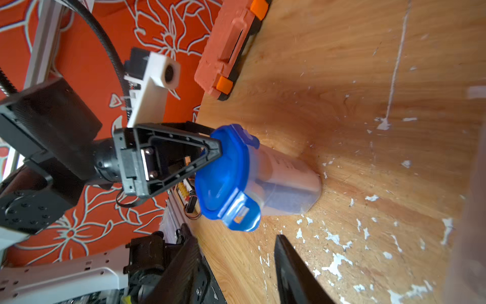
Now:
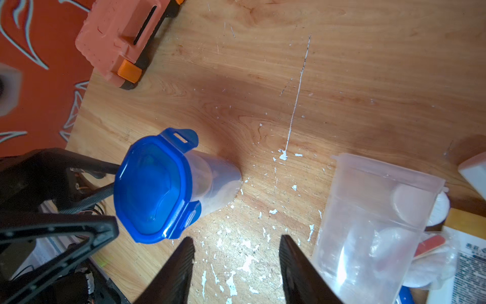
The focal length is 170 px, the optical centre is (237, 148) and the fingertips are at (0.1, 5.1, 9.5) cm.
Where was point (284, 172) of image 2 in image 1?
[387, 146]
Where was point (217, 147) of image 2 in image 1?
[295, 132]
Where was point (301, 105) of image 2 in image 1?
[409, 55]
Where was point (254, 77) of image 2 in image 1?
[337, 49]
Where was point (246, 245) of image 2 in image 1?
[334, 240]
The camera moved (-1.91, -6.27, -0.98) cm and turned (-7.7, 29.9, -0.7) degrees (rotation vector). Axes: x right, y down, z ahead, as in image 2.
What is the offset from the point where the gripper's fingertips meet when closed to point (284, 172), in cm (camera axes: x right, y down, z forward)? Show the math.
Same point in image 1: (387, 146)
Lens distortion: small
With the camera's turn undone = (387, 146) rotated by (7.7, -29.9, 0.7) degrees = (272, 127)
Shift in y = 127 − 172 = -45 px
Pixels from centre = 127 − 148 = -21 px
Depth = (focal length × move down − pixels from centre × move ahead) ÷ shift = (170 × (-6.27) − (-21) × (-0.98)) ÷ (-45) = (-1065.9 − 20.58) ÷ (-45) = -1086.48 ÷ (-45) = 24.1 cm
Right of the camera ≈ 6.7 cm
Down from the camera ≈ 3.2 cm
Offset = (right, down, depth) − fingertips = (6.7, 3.2, 24.1) − (0.1, 5.1, 9.5) = (6.6, -1.9, 14.6) cm
Would the fingertips close on that exact spot? no
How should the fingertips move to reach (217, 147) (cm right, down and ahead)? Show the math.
Same point in image 1: (295, 132)
Lens distortion: small
With the camera's turn undone = (295, 132) rotated by (7.7, -29.9, 0.7) degrees = (204, 109)
Shift in y = 109 − 147 = -38 px
Pixels from centre = 109 − 148 = -39 px
Depth = (focal length × move down − pixels from centre × move ahead) ÷ shift = (170 × (-6.27) − (-39) × (-0.98)) ÷ (-38) = (-1065.9 − 38.22) ÷ (-38) = -1104.12 ÷ (-38) = 29.1 cm
Right of the camera ≈ -3.6 cm
Down from the camera ≈ -0.2 cm
Offset = (right, down, depth) − fingertips = (-3.6, -0.2, 29.1) − (0.1, 5.1, 9.5) = (-3.7, -5.3, 19.6) cm
Would the fingertips close on that exact spot? no
